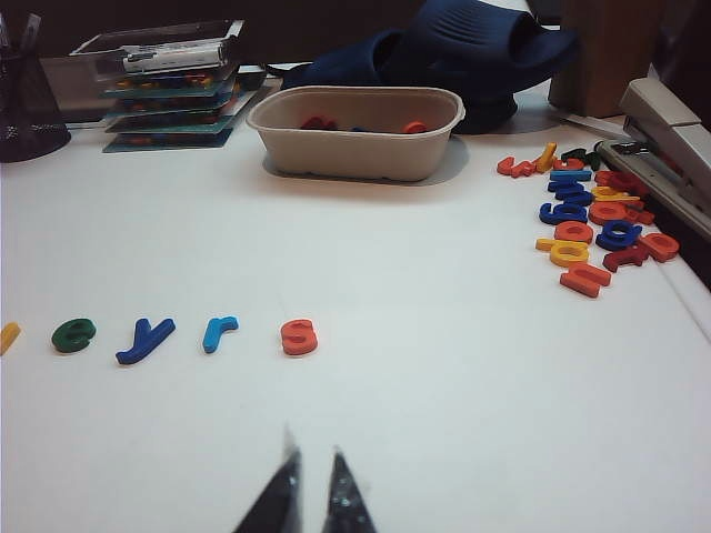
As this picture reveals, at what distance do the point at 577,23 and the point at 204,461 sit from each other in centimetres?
49.7

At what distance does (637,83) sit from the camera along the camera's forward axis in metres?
0.400

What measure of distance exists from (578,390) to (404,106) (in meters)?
0.324

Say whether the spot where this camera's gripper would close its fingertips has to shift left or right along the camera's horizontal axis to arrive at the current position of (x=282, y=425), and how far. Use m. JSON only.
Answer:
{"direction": "left", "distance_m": 0.029}

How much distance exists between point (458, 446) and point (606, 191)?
0.261m

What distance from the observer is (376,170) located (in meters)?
0.429

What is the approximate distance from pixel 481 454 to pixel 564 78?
17.01 inches

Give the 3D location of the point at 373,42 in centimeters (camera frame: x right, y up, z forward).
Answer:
(1.2, 23.2, 52.9)

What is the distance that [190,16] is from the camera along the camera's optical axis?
640 mm

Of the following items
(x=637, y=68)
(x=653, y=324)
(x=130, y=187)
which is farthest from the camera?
(x=637, y=68)

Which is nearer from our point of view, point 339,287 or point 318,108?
point 339,287

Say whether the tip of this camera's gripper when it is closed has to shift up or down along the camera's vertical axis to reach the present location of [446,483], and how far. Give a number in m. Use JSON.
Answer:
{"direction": "down", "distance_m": 0.056}

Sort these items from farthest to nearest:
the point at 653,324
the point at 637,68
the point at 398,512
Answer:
1. the point at 637,68
2. the point at 653,324
3. the point at 398,512

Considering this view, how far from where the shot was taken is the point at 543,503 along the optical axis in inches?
8.12

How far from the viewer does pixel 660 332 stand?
0.277 meters

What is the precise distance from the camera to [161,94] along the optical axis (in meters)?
0.541

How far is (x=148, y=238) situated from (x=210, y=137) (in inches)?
7.70

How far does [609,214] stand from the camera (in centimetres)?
36.4

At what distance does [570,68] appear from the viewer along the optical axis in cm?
50.8

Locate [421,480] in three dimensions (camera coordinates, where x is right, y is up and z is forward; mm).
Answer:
(26, -93, 218)

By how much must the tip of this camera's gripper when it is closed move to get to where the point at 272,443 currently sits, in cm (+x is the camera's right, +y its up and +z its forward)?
(-3.3, -4.7, 14.1)

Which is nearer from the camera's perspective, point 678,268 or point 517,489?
point 517,489

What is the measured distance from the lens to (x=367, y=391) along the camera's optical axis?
0.846ft

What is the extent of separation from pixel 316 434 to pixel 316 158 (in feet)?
0.857

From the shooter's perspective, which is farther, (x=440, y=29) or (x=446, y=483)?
(x=440, y=29)

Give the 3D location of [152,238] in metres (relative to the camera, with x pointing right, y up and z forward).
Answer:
(-0.161, 0.021, 0.390)

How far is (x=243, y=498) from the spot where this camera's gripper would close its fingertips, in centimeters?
14.2
